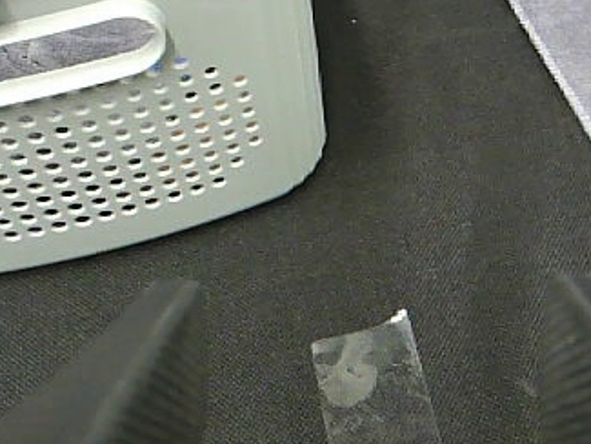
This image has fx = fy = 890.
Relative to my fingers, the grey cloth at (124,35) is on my left.
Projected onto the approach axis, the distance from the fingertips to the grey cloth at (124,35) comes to 22.1 centimeters.
